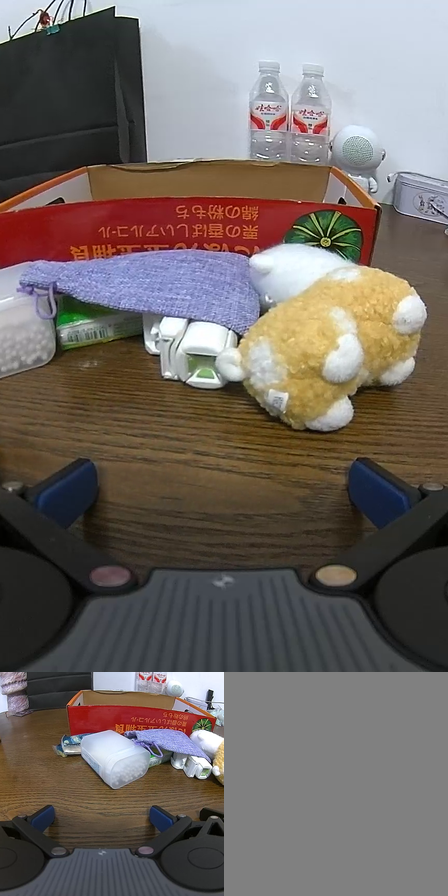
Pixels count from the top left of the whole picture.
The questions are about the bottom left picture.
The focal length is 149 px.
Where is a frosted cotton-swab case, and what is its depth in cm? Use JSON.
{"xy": [116, 758], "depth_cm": 16.6}
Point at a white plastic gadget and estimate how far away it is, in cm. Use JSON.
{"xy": [191, 764], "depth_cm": 19.3}
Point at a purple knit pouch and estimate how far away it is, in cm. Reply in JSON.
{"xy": [165, 742], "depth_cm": 19.6}
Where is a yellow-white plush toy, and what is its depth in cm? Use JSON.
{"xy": [223, 756], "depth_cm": 17.5}
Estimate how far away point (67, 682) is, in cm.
45.6
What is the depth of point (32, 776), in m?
0.204
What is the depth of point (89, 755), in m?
0.194
